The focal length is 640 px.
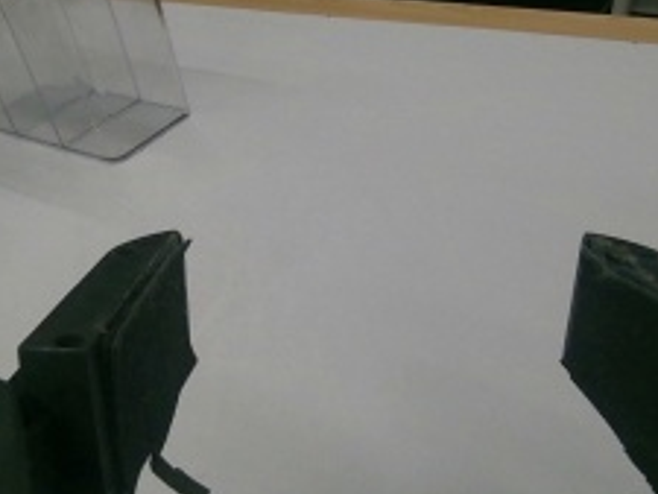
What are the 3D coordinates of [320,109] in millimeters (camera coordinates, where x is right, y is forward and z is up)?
(-5, 341, 73)

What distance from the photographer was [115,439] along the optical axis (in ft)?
0.236

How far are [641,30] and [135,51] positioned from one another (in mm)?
322

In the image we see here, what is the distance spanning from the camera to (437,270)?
0.232 m

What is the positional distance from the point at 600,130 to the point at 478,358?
151 millimetres

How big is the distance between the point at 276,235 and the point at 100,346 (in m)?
0.191

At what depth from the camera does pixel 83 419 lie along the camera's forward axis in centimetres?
6.8

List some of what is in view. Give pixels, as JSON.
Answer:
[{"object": "clear organizer", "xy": [39, 30]}]

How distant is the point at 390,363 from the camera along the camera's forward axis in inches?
7.87

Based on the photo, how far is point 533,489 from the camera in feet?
0.530

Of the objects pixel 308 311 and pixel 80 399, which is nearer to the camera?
pixel 80 399

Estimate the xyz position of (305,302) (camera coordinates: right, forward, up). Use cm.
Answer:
(-0.8, 22.7, -2.0)

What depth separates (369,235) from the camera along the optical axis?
253mm

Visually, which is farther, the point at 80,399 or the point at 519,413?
the point at 519,413

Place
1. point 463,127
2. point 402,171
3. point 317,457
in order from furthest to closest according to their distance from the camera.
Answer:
point 463,127 → point 402,171 → point 317,457

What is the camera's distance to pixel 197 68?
0.404 metres

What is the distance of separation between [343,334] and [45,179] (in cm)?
19.1

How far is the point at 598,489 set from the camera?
0.159 m
